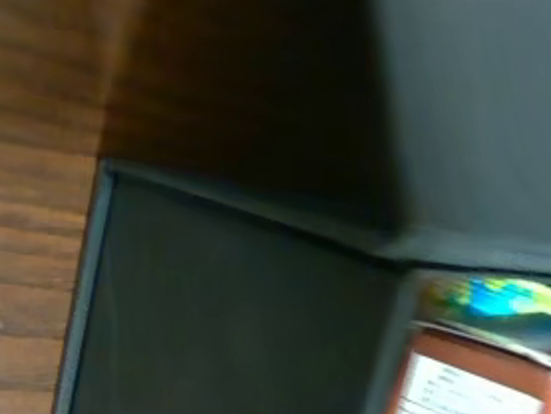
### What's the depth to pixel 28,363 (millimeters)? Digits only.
138

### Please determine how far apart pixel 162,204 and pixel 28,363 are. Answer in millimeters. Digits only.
50

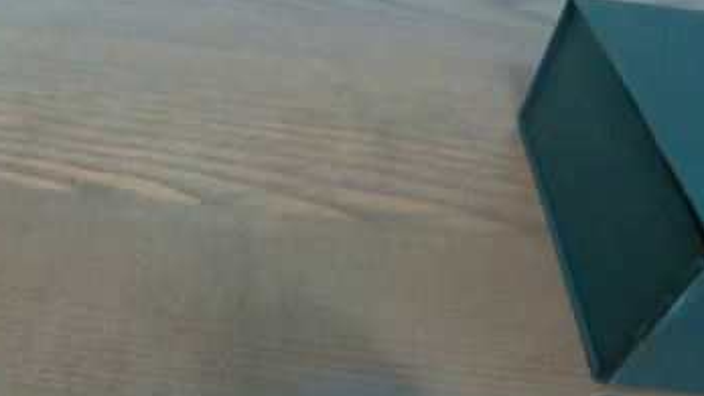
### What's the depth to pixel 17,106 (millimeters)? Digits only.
344

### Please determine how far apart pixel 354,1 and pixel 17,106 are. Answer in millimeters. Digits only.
255

